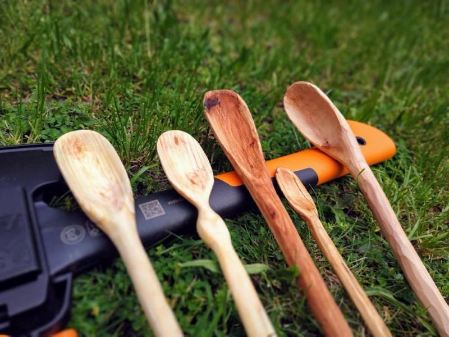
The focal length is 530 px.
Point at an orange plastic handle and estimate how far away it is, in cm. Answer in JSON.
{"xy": [326, 163], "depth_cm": 41.7}
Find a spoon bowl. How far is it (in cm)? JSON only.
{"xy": [321, 122], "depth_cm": 43.3}
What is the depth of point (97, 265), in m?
0.340
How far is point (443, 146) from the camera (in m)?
0.484
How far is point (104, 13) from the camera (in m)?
0.550
